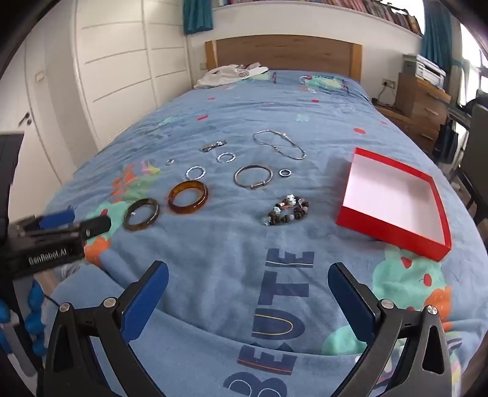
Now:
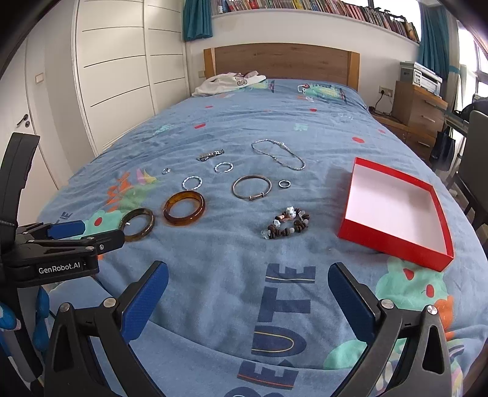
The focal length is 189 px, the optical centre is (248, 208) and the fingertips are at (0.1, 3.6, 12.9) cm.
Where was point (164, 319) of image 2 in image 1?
[168, 303]
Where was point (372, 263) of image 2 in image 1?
[370, 250]
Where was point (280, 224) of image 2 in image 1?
[280, 211]
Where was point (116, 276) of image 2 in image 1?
[122, 264]
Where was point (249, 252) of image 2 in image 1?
[250, 238]
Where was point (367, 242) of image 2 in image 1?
[365, 229]
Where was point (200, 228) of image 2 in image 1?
[203, 216]
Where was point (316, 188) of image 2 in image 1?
[316, 177]
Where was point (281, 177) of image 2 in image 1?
[282, 166]
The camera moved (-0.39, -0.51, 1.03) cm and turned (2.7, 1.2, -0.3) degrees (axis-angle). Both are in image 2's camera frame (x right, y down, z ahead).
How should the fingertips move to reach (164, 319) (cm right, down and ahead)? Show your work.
Match in image 1: (168, 303)
Lens distortion: too large to triangulate
Depth by eye ≈ 17.9 cm
Right of the camera ≈ -10.0 cm
Down from the camera ≈ 13.1 cm
Offset = (right, down, depth) − fingertips = (-10.0, 13.1, 17.9) − (0.1, 3.6, 12.9) = (-10.1, 9.5, 5.0) cm
Between the fingers? no
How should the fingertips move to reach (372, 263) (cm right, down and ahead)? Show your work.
Match in image 1: (370, 250)
Lens distortion: too large to triangulate
Depth by eye ≈ 20.1 cm
Right of the camera ≈ 16.3 cm
Down from the camera ≈ 7.2 cm
Offset = (right, down, depth) − fingertips = (16.3, 7.2, 20.1) − (0.1, 3.6, 12.9) = (16.2, 3.6, 7.2) cm
Between the fingers? no
